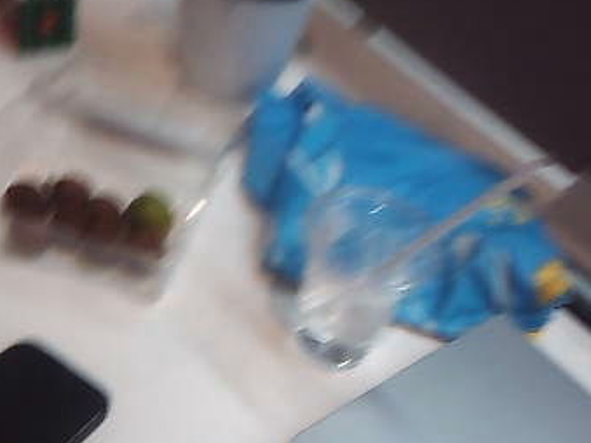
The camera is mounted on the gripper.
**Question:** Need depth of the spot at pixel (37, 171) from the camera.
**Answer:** Around 65.7 cm.

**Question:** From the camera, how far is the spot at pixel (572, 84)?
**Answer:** Close to 76.1 cm.

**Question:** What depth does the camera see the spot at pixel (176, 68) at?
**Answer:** Its depth is about 81.5 cm.

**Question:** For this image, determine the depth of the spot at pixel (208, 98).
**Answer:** I'd say 77.2 cm.

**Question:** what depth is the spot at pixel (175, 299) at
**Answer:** Around 58.6 cm.

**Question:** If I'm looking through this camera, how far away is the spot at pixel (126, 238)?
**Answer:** Looks like 59.8 cm.

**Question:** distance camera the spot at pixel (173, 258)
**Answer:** Somewhere near 60.2 cm.

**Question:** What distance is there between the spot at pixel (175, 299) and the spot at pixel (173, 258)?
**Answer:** Around 3.3 cm, point to point.

